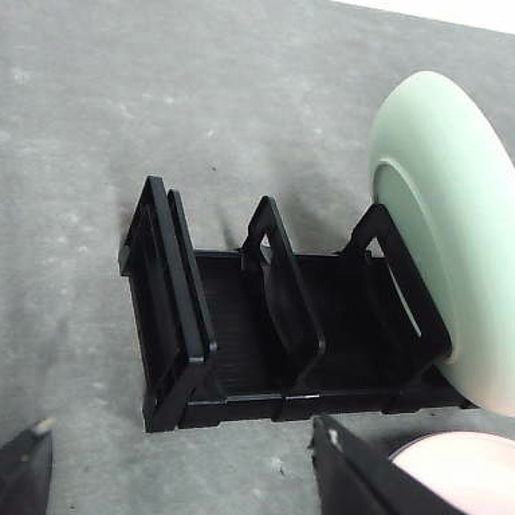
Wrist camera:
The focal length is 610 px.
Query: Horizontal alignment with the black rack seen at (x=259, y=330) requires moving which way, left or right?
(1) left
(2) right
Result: 2
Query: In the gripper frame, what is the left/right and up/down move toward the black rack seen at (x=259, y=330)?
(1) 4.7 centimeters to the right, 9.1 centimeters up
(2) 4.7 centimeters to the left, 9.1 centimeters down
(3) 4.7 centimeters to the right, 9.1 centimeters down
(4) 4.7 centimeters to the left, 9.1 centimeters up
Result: 3
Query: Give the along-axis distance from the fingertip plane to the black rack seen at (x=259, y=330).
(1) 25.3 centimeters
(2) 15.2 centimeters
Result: 1
